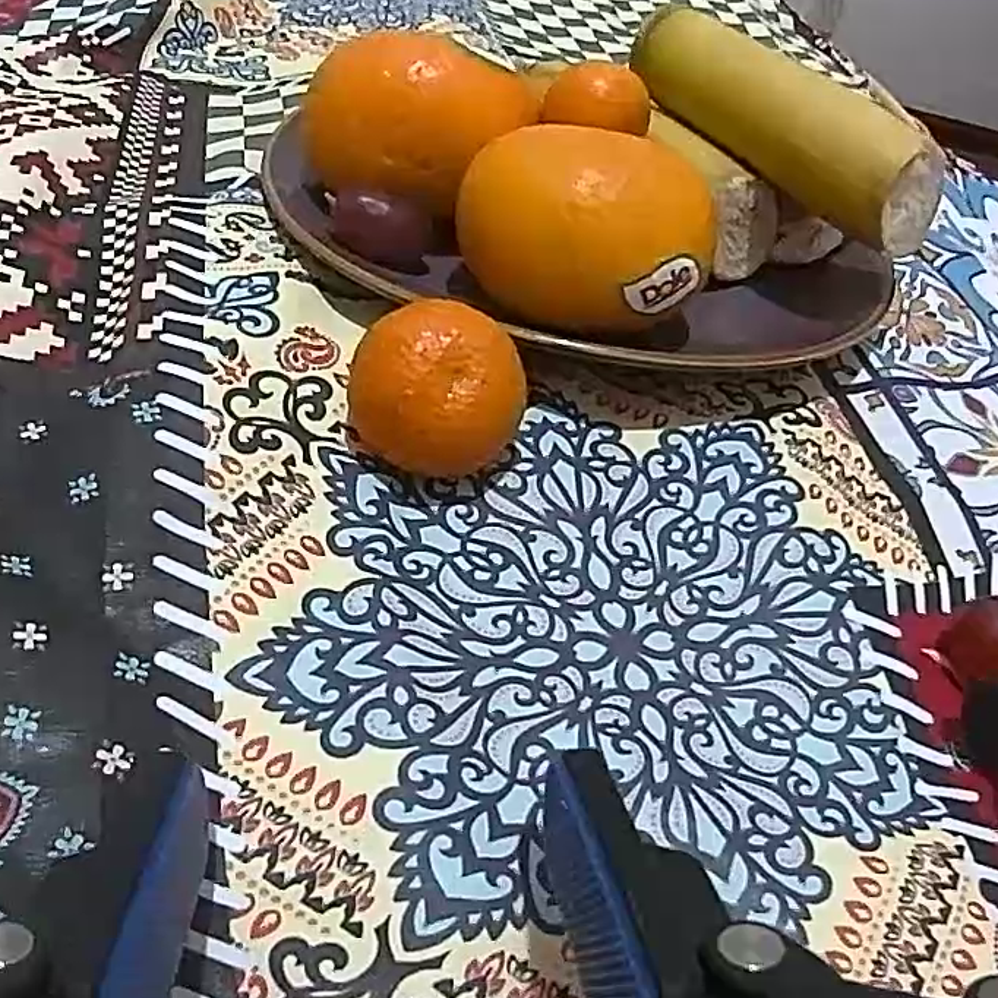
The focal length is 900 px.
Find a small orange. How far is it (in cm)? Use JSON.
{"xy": [438, 372], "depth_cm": 17.5}
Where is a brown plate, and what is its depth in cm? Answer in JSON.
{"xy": [804, 313], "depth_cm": 22.9}
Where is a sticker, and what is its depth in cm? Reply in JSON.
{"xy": [666, 287], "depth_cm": 18.7}
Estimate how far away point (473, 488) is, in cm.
19.3
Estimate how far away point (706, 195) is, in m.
0.189
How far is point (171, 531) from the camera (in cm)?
17.1
